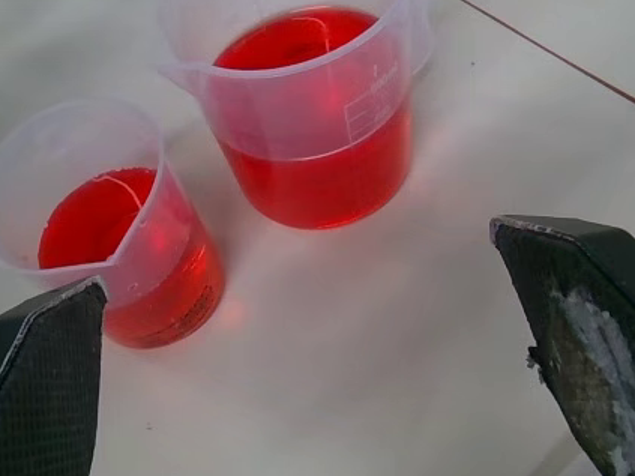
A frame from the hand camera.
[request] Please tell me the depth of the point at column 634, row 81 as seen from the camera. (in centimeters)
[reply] approx. 28.7cm
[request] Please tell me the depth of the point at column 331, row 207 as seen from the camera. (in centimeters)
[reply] approx. 25.5cm
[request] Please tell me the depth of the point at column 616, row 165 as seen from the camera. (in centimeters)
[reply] approx. 26.1cm
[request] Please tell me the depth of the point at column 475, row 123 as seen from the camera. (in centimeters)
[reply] approx. 28.3cm
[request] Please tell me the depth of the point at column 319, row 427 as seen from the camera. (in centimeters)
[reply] approx. 22.2cm
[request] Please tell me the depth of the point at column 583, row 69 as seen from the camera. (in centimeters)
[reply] approx. 29.2cm
